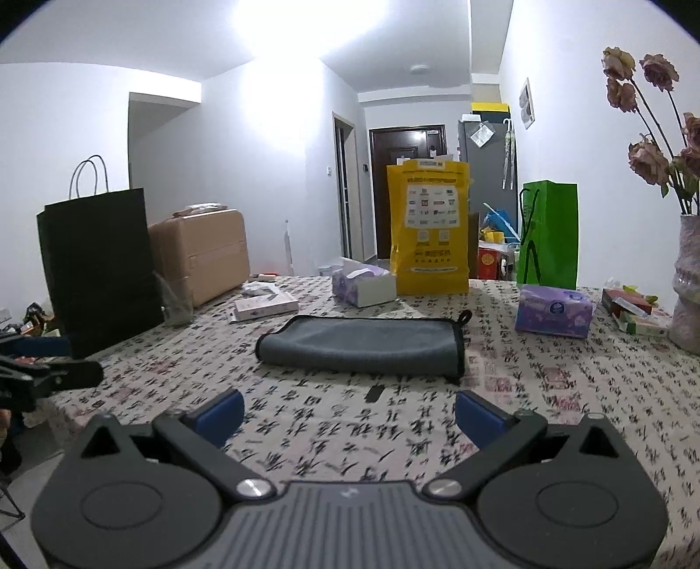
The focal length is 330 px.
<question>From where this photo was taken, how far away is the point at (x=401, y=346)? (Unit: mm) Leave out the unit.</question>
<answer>456</answer>
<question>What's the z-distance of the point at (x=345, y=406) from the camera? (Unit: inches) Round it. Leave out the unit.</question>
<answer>14</answer>
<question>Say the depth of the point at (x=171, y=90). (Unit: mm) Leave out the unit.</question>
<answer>2485</answer>
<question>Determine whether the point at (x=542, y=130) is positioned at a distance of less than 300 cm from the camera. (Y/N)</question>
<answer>Y</answer>
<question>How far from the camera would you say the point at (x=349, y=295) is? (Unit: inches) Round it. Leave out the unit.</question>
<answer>28</answer>
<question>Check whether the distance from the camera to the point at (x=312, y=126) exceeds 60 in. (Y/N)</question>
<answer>Y</answer>
